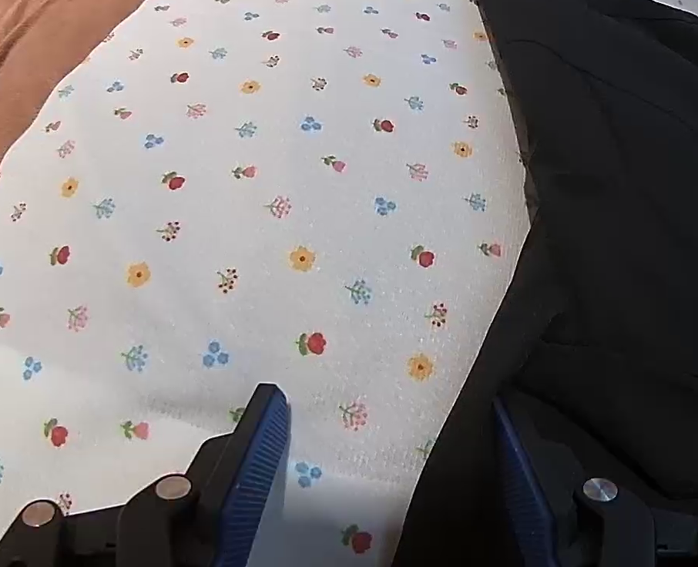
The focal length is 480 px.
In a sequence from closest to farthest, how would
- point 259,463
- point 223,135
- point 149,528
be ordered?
point 149,528 → point 259,463 → point 223,135

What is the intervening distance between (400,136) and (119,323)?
0.365ft

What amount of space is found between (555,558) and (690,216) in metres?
0.14

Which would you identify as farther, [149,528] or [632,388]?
[632,388]

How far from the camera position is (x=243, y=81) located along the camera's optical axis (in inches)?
6.49

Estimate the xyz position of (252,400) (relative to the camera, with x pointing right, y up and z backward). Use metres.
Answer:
(-0.022, -0.027, -0.105)

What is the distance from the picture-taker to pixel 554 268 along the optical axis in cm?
12.8

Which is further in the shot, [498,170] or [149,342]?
[498,170]

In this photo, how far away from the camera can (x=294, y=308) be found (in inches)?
5.05

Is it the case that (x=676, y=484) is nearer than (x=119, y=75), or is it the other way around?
(x=676, y=484)

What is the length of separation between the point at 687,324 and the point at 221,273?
14.6 centimetres

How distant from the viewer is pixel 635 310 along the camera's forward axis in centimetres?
12.4

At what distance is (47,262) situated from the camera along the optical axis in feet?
0.41

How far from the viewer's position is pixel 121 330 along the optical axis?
119 millimetres

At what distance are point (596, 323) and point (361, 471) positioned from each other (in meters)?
0.08

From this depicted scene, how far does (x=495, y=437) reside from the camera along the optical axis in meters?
0.11

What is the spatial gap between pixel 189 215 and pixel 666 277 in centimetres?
15.3

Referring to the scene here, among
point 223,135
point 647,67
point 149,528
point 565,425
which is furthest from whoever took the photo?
point 647,67

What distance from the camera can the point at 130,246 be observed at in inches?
5.12

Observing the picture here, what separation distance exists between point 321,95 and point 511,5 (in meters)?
0.12

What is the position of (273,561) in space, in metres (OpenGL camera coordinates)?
(-0.019, -0.066, -0.099)

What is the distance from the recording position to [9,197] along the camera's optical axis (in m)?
0.13

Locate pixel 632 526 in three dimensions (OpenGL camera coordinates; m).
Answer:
(0.045, -0.040, -0.060)
